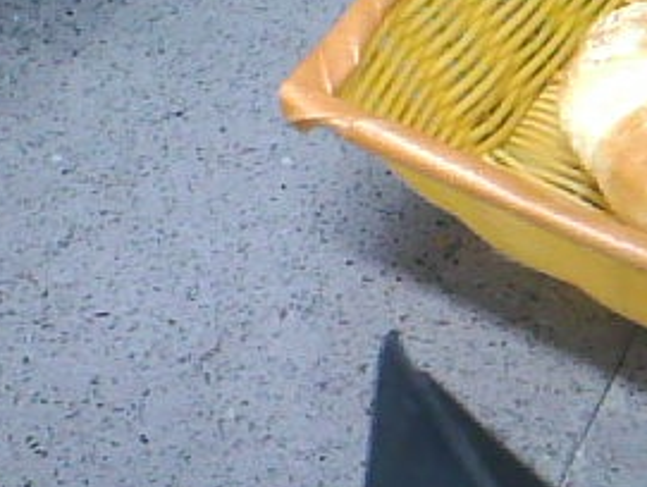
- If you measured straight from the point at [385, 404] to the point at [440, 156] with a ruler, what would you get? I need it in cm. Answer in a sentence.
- Taking depth into account, the point at [385, 404] and the point at [440, 156] are 19.8 centimeters apart.
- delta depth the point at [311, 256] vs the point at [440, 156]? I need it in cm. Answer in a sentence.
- Subtracting the depth of the point at [440, 156] from that of the point at [311, 256] gives 7.5 centimeters.
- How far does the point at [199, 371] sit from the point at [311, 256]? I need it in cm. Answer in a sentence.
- Going straight from the point at [311, 256] to the point at [199, 371] covers 5.3 centimeters.
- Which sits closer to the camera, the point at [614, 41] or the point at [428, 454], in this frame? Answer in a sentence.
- Of the point at [614, 41] and the point at [428, 454], the lower depth value goes to the point at [428, 454].
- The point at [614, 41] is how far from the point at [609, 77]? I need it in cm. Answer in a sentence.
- A string stretched from the point at [609, 77] to the point at [614, 41] would measure 1.1 centimeters.
